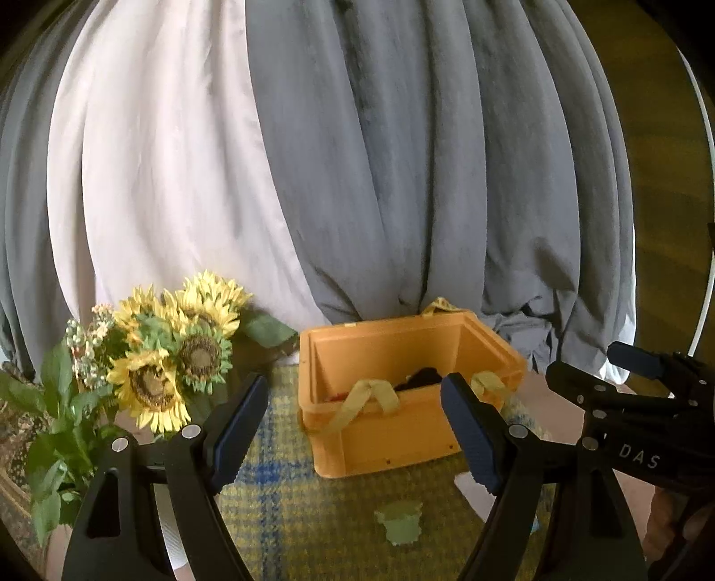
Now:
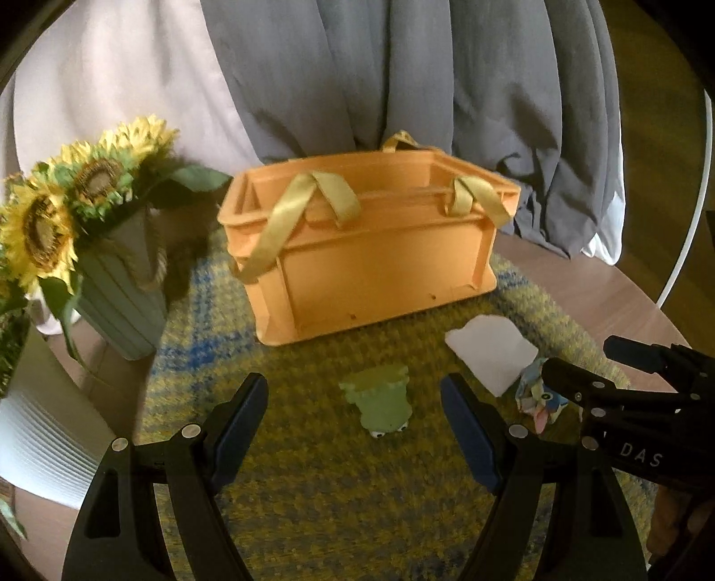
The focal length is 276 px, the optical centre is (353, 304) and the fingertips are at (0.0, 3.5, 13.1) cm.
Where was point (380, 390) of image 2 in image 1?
[401, 519]
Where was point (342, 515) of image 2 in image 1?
out of view
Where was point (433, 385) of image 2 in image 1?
[439, 512]
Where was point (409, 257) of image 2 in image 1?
[434, 424]
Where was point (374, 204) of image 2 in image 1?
[410, 401]
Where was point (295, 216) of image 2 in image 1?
[355, 413]
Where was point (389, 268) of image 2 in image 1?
[417, 432]
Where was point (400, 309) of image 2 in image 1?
[424, 456]
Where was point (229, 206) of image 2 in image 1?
[305, 390]
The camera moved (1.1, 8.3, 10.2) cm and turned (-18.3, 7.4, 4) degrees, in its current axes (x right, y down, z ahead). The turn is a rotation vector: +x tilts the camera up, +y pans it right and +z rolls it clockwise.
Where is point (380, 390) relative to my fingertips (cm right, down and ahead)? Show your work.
Match in image 1: (401, 519)
Lens distortion: too large to triangulate
Depth: about 19.2 cm
Right of the camera: about 1.9 cm
Down from the camera: about 6.2 cm
Offset = (right, down, depth) - fingertips = (1.9, 6.2, 19.2) - (0.0, 3.5, 13.1) = (1.9, 2.7, 6.1) cm
If I closed now, would that point be between the fingertips? no
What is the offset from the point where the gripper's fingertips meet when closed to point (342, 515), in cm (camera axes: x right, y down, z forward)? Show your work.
Match in image 1: out of view, so can't triangulate
Depth: about 15.0 cm
Right of the camera: about -0.8 cm
Down from the camera: about 14.6 cm
Offset = (right, down, depth) - fingertips = (-0.8, 14.6, 15.0) - (0.0, 3.5, 13.1) = (-0.8, 11.1, 1.9) cm
If I closed now, would that point be between the fingertips? no
